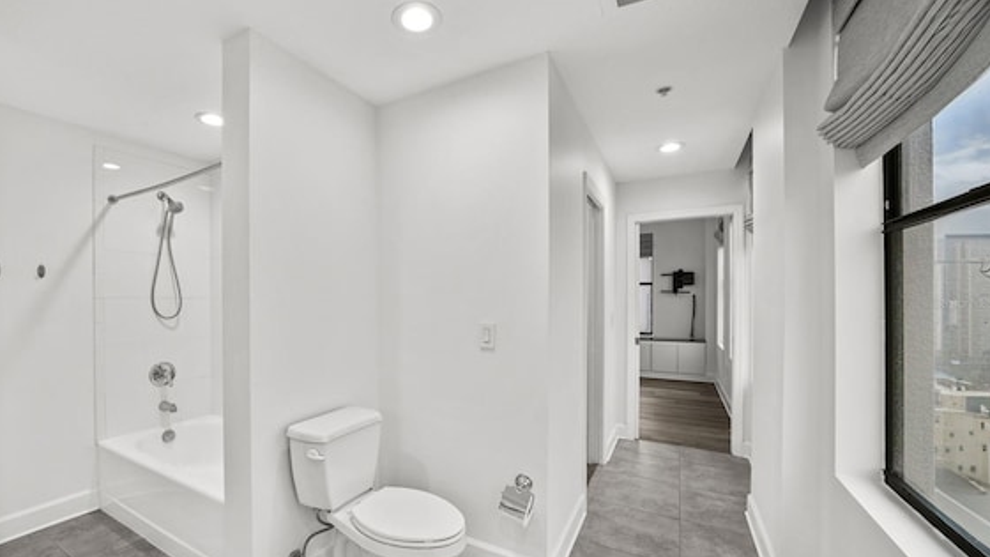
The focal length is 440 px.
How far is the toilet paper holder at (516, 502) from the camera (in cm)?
188.7
